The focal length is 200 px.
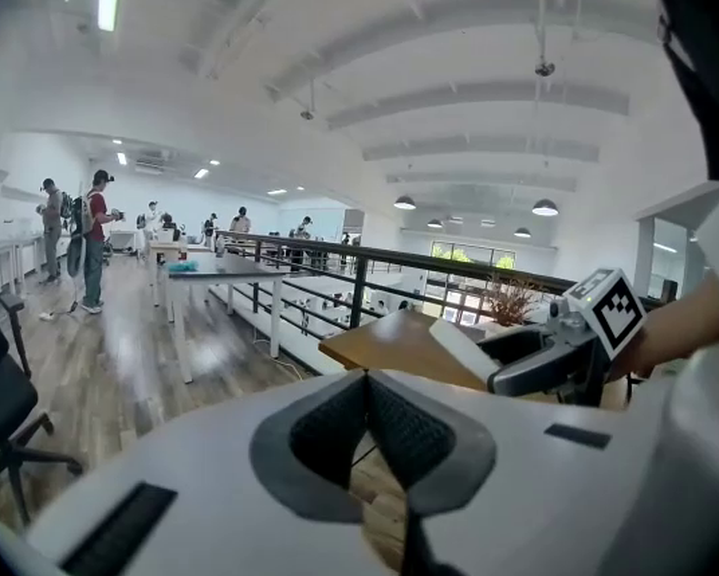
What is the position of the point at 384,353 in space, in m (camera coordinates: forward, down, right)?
(0.574, 0.191, 0.071)

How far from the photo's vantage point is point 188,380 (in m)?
1.07

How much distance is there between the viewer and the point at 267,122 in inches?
109.29

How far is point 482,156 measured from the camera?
141.13 inches

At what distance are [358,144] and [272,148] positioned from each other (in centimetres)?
239.8

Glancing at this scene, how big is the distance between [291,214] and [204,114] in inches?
125.05

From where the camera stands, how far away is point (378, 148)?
4.56 metres

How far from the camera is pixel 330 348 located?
1.820 feet

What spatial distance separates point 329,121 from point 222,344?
4717 millimetres

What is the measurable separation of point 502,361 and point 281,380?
4.882 ft

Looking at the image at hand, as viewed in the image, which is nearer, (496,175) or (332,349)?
(332,349)

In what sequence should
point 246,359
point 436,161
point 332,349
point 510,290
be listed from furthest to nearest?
point 436,161 → point 246,359 → point 510,290 → point 332,349

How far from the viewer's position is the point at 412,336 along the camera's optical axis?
717 millimetres

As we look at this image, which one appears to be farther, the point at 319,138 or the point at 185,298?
the point at 319,138

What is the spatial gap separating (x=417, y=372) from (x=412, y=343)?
173 mm

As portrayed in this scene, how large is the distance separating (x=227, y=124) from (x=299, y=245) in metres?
2.84

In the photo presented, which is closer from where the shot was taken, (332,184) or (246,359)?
(246,359)

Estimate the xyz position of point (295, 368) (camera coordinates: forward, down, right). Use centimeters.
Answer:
(156.4, 65.8, -51.3)

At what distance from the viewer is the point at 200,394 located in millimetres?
1036

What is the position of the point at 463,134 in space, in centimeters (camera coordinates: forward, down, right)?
(330.0, -319.4, 221.7)

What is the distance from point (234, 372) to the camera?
1.33 metres

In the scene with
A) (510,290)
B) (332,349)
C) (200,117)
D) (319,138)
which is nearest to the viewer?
(332,349)

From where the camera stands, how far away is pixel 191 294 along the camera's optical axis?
2.59m
